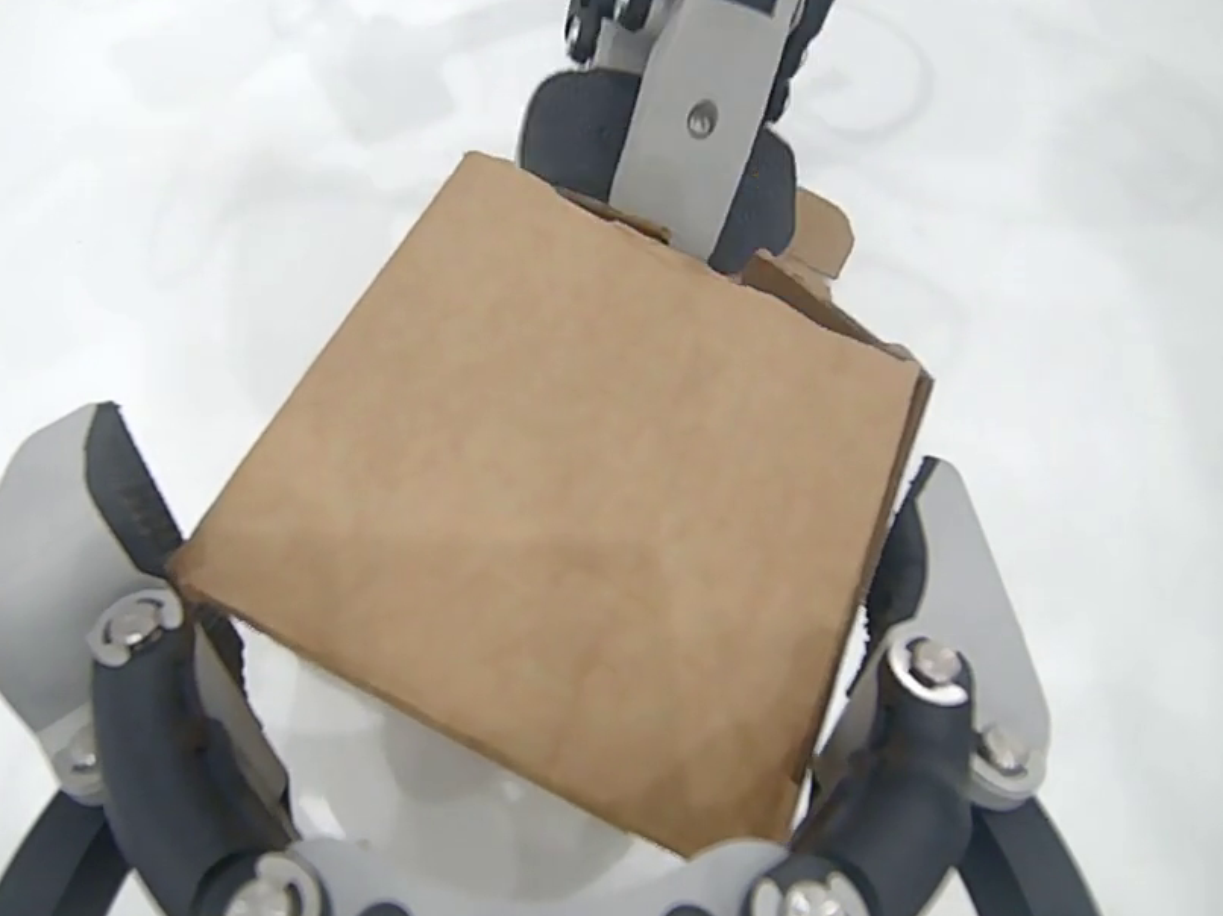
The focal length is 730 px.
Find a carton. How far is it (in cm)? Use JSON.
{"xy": [560, 525], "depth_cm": 9.4}
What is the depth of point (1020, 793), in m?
0.076
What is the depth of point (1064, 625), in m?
0.185
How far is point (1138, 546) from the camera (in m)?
0.197
